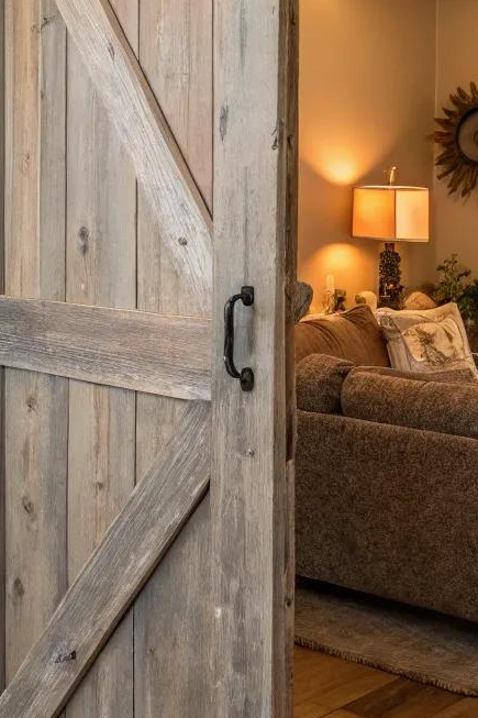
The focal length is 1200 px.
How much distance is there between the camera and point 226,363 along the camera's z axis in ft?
6.69

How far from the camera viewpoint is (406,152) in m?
7.52

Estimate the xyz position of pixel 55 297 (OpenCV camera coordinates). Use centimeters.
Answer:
(-37, -12, 239)

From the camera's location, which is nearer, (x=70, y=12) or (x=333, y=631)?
(x=70, y=12)

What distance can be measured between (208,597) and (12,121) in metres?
1.03

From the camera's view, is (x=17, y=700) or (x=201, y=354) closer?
(x=201, y=354)

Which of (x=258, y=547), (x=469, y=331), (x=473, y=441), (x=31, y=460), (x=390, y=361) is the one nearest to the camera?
(x=258, y=547)

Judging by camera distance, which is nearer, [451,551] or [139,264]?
[139,264]

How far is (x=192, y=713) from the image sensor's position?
226 centimetres

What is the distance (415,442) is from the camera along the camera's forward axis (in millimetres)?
3911

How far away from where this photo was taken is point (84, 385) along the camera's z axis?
236 centimetres

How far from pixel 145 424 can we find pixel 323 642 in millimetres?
1817

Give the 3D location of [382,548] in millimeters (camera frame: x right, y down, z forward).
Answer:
(467, 611, 4046)

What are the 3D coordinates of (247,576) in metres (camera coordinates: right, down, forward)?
(0.01, 0.37, 2.10)

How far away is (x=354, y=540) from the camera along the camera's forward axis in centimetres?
412

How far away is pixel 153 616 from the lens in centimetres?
230

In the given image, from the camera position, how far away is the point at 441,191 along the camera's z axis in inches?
308

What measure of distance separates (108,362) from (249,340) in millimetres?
379

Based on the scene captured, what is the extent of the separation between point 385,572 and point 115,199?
2.17 meters

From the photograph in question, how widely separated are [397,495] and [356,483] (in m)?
0.16

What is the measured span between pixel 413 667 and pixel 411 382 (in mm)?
937

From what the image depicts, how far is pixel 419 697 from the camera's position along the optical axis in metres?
3.50

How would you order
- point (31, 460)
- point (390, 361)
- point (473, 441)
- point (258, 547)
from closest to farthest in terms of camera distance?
point (258, 547) < point (31, 460) < point (473, 441) < point (390, 361)
